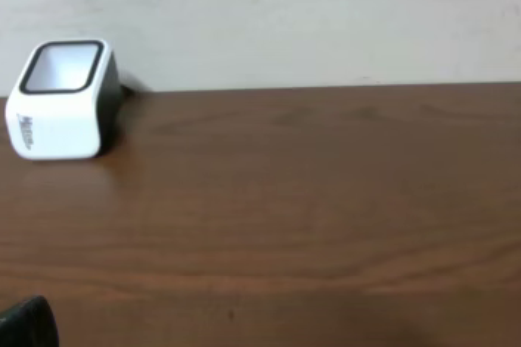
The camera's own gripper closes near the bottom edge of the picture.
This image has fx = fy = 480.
1. Estimate the distance from the fingertips to the small white barcode scanner at (x=64, y=102). Measure in cm. Write numbers in words.
forty-one centimetres
